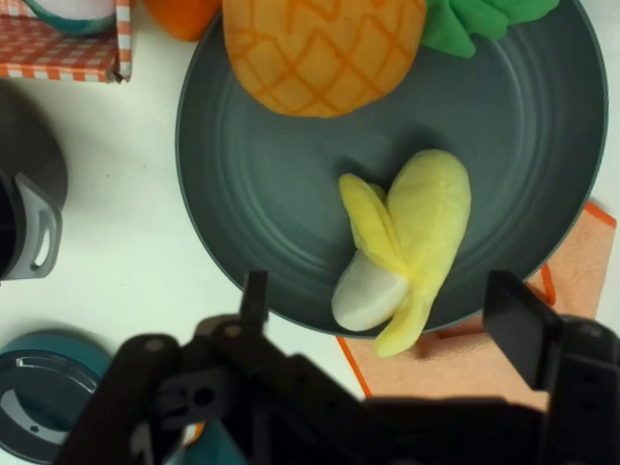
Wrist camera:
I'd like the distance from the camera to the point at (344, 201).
0.293 meters
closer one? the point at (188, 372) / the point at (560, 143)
the point at (188, 372)
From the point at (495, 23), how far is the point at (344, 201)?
0.121 meters
